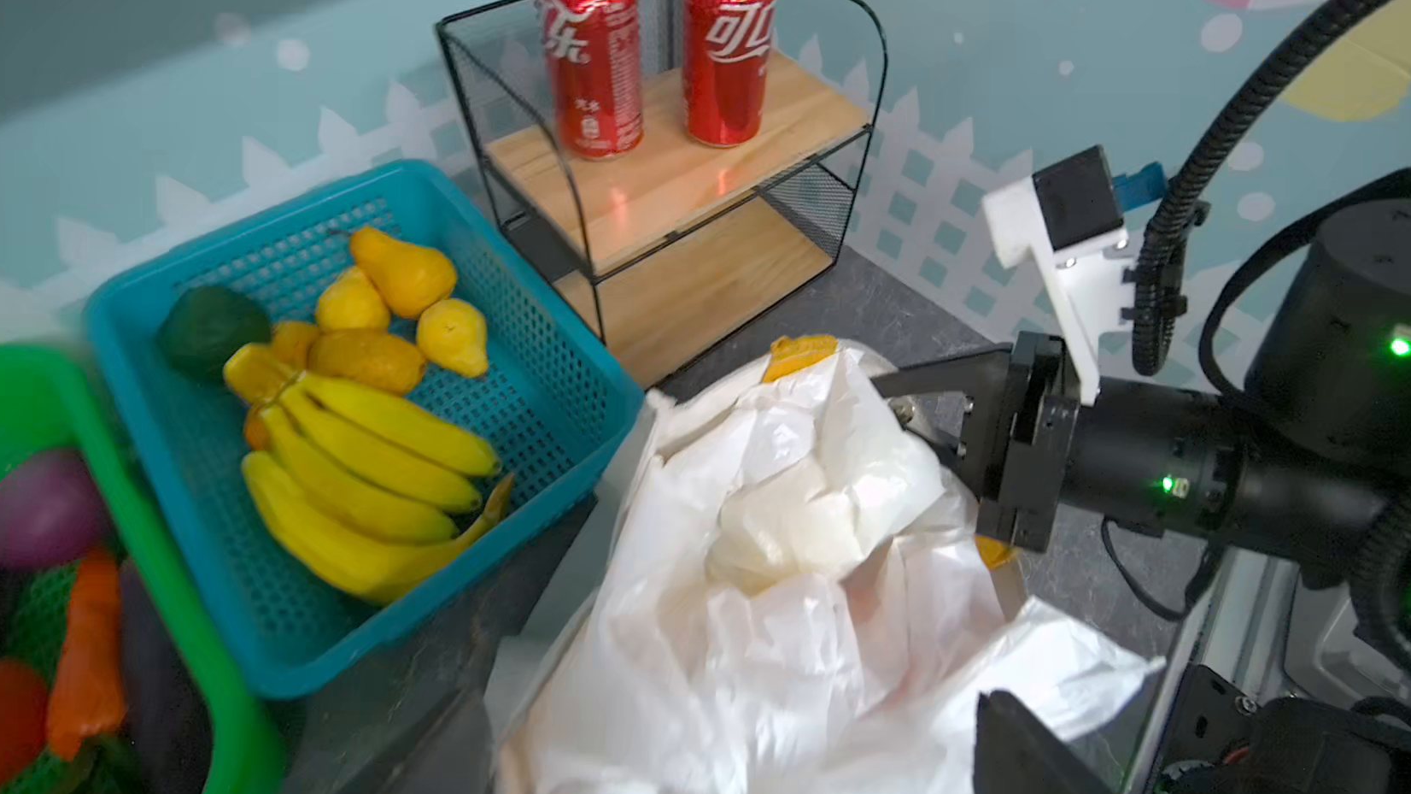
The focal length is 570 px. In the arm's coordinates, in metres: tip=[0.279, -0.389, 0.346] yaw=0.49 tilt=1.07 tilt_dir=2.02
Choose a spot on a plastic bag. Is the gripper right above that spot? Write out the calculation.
Plastic bag: at (747, 704)
Where the gripper would land: (697, 775)
Error right in the picture: about 0.015 m
Error up in the picture: about 0.018 m
Picture right, in the arm's axes = (cos(yaw), sin(yaw)) = (cos(0.49), sin(0.49)) = (0.882, 0.471)
Picture up, in the arm's axes = (-sin(yaw), cos(yaw)) = (-0.471, 0.882)
Move = error right * picture right + error up * picture up = 0.015 * (0.882, 0.471) + 0.018 * (-0.471, 0.882) = (0.005, 0.023) m
New position = tip + move = (0.279, -0.389) + (0.005, 0.023) = (0.284, -0.366) m
Length of the move = sqrt(0.005^2 + 0.023^2) = 0.024 m
Lined up (within 0.02 m)? 0.024 >= 0.02, so no
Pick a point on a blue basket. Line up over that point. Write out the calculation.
Blue basket: at (572, 401)
Where the gripper would land: (697, 775)
Error right in the picture: about -0.099 m
Error up in the picture: about 0.258 m
Picture right, in the arm's axes = (cos(yaw), sin(yaw)) = (cos(0.49), sin(0.49)) = (0.882, 0.471)
Picture up, in the arm's axes = (-sin(yaw), cos(yaw)) = (-0.471, 0.882)
Move = error right * picture right + error up * picture up = -0.099 * (0.882, 0.471) + 0.258 * (-0.471, 0.882) = (-0.209, 0.181) m
New position = tip + move = (0.279, -0.389) + (-0.209, 0.181) = (0.070, -0.208) m
Length of the move = sqrt((-0.209)^2 + 0.181^2) = 0.276 m
Already lined up (within 0.02 m)? 0.276 >= 0.02, so no
